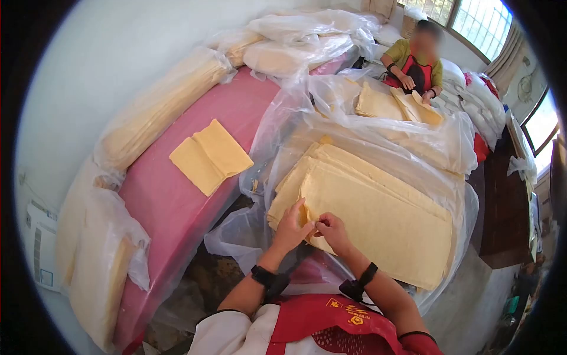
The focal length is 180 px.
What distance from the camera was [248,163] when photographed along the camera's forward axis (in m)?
0.56

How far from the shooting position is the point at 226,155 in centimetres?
56.4

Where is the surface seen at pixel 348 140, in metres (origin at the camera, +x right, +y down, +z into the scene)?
(0.242, -0.163, 0.707)

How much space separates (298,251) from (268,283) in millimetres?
179

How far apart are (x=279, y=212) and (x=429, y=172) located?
69.6 cm

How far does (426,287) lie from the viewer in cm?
44.3

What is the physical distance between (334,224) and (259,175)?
35.9 centimetres

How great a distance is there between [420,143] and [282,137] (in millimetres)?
683

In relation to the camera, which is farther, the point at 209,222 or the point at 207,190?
the point at 209,222

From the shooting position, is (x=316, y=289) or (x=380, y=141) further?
(x=380, y=141)

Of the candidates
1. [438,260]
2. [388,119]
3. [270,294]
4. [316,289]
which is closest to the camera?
[270,294]

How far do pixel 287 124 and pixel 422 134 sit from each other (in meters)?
0.69

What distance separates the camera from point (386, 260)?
1.651ft

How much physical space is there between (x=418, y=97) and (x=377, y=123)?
1.718 ft

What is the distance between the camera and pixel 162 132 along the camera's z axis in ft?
2.09

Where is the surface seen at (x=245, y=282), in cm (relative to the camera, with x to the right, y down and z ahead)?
(-10.5, 24.7, 37.7)

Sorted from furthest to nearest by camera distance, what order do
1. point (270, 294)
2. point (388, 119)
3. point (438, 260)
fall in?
point (388, 119) > point (438, 260) > point (270, 294)

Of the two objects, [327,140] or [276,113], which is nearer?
[276,113]

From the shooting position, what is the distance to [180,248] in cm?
47.1

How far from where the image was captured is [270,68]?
72.5 centimetres

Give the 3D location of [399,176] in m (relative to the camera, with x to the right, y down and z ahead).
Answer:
(0.491, -0.015, 0.698)

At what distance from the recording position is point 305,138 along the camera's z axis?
29.93 inches

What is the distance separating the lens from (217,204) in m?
0.58
